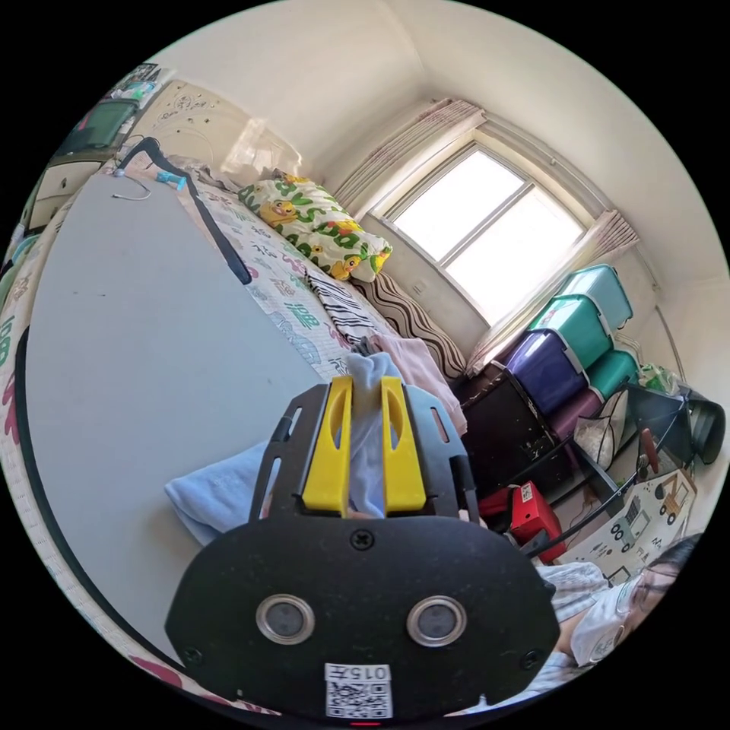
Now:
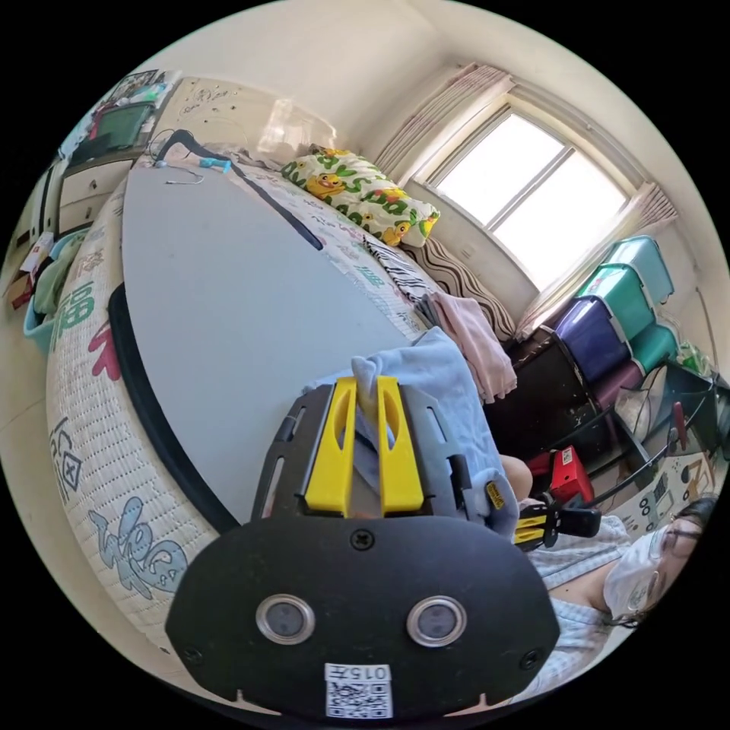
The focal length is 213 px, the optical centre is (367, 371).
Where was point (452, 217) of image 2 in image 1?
[405, 253]
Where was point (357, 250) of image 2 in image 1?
[294, 285]
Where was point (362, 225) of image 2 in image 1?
[310, 257]
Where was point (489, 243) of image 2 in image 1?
[440, 279]
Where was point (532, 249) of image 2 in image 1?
[484, 284]
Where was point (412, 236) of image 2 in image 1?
[362, 271]
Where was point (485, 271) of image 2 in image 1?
[435, 307]
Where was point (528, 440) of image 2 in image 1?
[484, 477]
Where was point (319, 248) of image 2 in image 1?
[246, 282]
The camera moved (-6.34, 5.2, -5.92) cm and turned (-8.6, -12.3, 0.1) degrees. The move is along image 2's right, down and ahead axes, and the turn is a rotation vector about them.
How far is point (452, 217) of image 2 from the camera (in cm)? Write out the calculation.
Match in image 1: (405, 253)
Lens distortion: too large to triangulate
Depth by eye ≈ 139.9 cm
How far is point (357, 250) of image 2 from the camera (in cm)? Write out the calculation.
Match in image 1: (294, 285)
Lens distortion: too large to triangulate
Depth by eye ≈ 67.4 cm
